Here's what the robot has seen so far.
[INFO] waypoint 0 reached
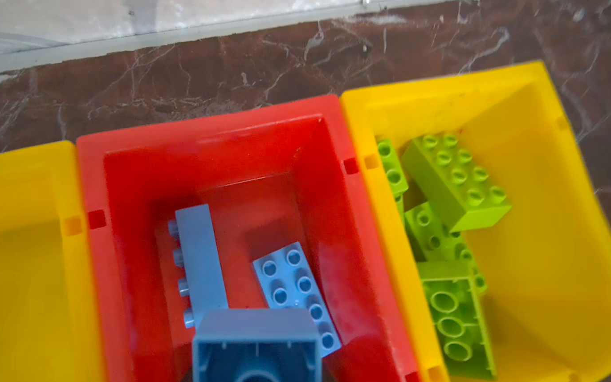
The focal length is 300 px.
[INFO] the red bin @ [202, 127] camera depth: 5.1 inches
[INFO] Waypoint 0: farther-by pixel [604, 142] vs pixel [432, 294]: 4.8 inches
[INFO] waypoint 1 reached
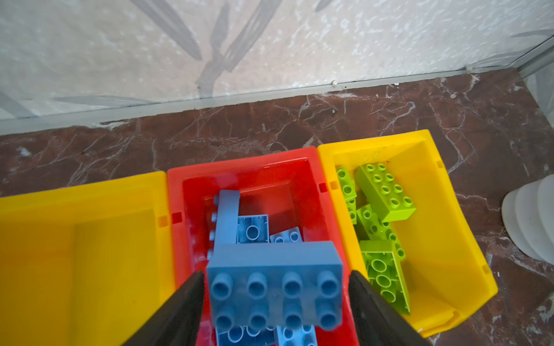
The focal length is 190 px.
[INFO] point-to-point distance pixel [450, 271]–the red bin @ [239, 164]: 8.6 inches
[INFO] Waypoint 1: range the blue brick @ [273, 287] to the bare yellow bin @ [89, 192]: 5.5 inches
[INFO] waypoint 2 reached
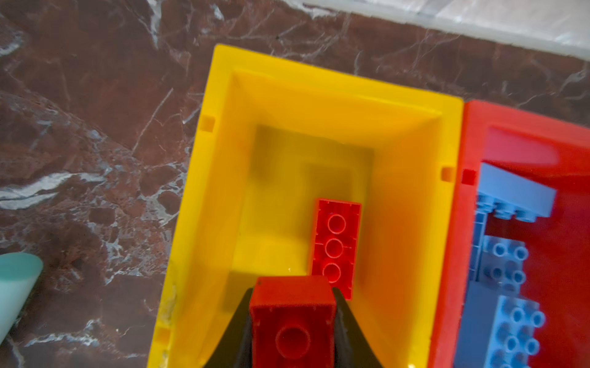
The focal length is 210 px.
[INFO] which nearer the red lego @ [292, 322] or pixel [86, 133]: The red lego @ [292, 322]
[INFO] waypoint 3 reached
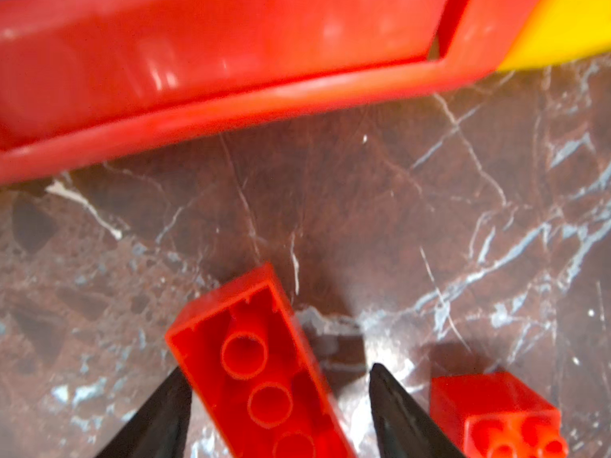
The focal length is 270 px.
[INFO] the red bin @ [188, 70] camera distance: 1.9 inches
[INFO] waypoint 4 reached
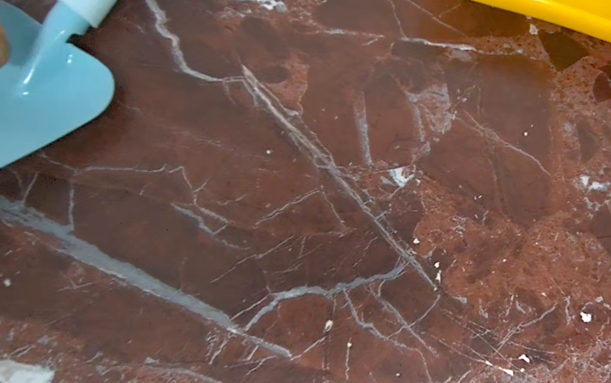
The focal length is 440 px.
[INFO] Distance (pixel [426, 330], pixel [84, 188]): 6.5 inches
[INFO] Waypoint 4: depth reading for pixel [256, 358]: 8.0 inches
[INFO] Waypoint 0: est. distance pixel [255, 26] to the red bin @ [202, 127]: 6.0 inches
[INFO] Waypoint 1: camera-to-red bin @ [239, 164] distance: 6.0 inches
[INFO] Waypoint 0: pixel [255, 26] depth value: 9.7 inches
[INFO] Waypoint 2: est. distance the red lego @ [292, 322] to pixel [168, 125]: 6.6 inches
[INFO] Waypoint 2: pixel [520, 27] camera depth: 7.7 inches
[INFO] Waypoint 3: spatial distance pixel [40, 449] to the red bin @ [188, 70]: 5.3 inches
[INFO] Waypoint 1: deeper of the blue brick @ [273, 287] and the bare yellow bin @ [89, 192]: The bare yellow bin
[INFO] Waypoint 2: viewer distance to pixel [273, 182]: 6.6 inches
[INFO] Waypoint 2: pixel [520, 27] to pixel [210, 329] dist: 14.1 inches
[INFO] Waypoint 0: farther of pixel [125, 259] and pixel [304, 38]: Pixel [304, 38]
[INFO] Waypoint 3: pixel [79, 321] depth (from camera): 3.4 inches
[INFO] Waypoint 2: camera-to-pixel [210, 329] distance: 5.4 inches
